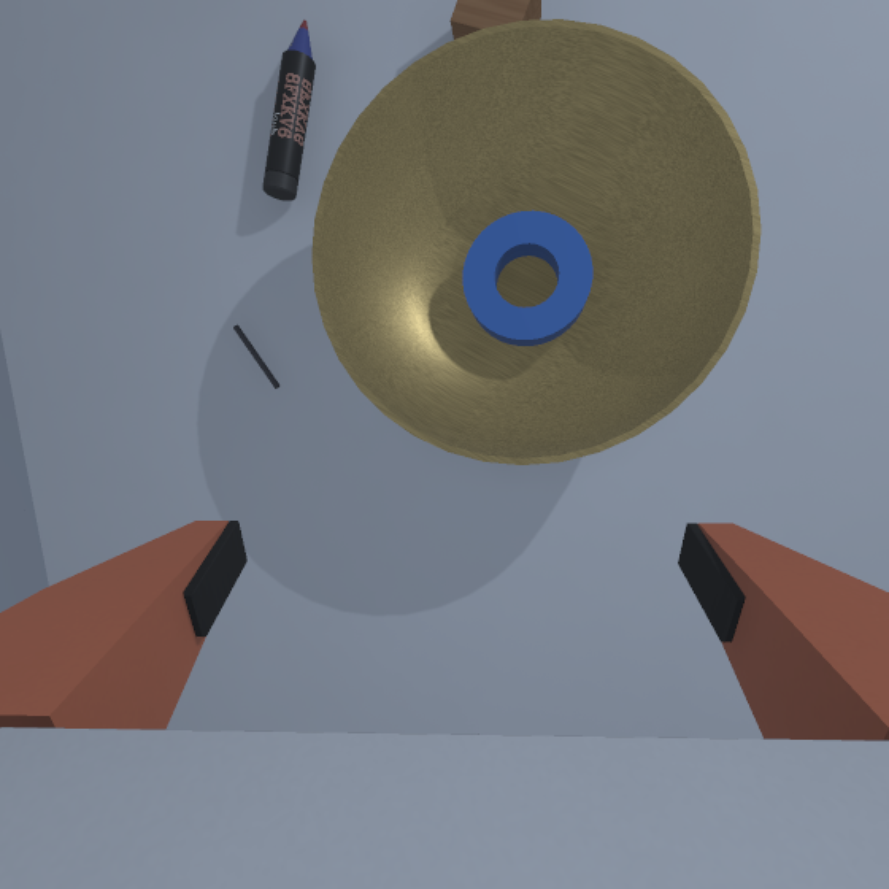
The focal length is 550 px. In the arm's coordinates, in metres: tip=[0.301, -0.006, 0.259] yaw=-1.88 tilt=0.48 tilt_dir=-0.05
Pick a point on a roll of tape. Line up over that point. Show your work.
Roll of tape: pixel (521, 243)
Spot straight below the gripper: (508, 474)
Gap right in the image ≈ 0.008 m
Gap up in the image ≈ 0.117 m
Image right, in the arm's axes = (cos(yaw), sin(yaw)) = (cos(-1.88), sin(-1.88)) = (-0.304, -0.953)
Image up, in the arm's axes = (-sin(yaw), cos(yaw)) = (0.953, -0.304)
Move = gap right × image right + gap up × image up = 0.008 × (-0.304, -0.953) + 0.117 × (0.953, -0.304) = (0.109, -0.043) m
Goal = tip + move = (0.301, -0.006) + (0.109, -0.043) = (0.410, -0.049) m
Distance to move = √(0.109² + (-0.043)²) = 0.117 m
Lined up already (within 0.02 m)? 0.117 ≥ 0.02, so no
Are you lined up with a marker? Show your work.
Marker: pixel (289, 118)
Spot straight below the gripper: (508, 474)
Gap right in the image ≈ -0.117 m
Gap up in the image ≈ 0.193 m
Image right, in the arm's axes = (cos(yaw), sin(yaw)) = (cos(-1.88), sin(-1.88)) = (-0.304, -0.953)
Image up, in the arm's axes = (-sin(yaw), cos(yaw)) = (0.953, -0.304)
Move = gap right × image right + gap up × image up = -0.117 × (-0.304, -0.953) + 0.193 × (0.953, -0.304) = (0.219, 0.053) m
Goal = tip + move = (0.301, -0.006) + (0.219, 0.053) = (0.520, 0.047) m
Distance to move = √(0.219² + 0.053²) = 0.225 m
Lined up (within 0.02 m)? 0.225 ≥ 0.02, so no
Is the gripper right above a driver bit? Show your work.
Driver bit: pixel (256, 356)
Spot straight below the gripper: (508, 474)
Gap right in the image ≈ -0.145 m
Gap up in the image ≈ 0.067 m
Image right, in the arm's axes = (cos(yaw), sin(yaw)) = (cos(-1.88), sin(-1.88)) = (-0.304, -0.953)
Image up, in the arm's axes = (-sin(yaw), cos(yaw)) = (0.953, -0.304)
Move = gap right × image right + gap up × image up = -0.145 × (-0.304, -0.953) + 0.067 × (0.953, -0.304) = (0.108, 0.118) m
Goal = tip + move = (0.301, -0.006) + (0.108, 0.118) = (0.409, 0.112) m
Distance to move = √(0.108² + 0.118²) = 0.160 m
Lined up (within 0.02 m)? 0.160 ≥ 0.02, so no
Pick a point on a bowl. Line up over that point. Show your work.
Bowl: pixel (577, 161)
Spot straight below the gripper: (508, 474)
Gap right in the image ≈ 0.035 m
Gap up in the image ≈ 0.160 m
Image right, in the arm's axes = (cos(yaw), sin(yaw)) = (cos(-1.88), sin(-1.88)) = (-0.304, -0.953)
Image up, in the arm's axes = (-sin(yaw), cos(yaw)) = (0.953, -0.304)
Move = gap right × image right + gap up × image up = 0.035 × (-0.304, -0.953) + 0.160 × (0.953, -0.304) = (0.142, -0.082) m
Goal = tip + move = (0.301, -0.006) + (0.142, -0.082) = (0.443, -0.088) m
Distance to move = √(0.142² + (-0.082)²) = 0.164 m
Lined up already (within 0.02 m)? 0.164 ≥ 0.02, so no
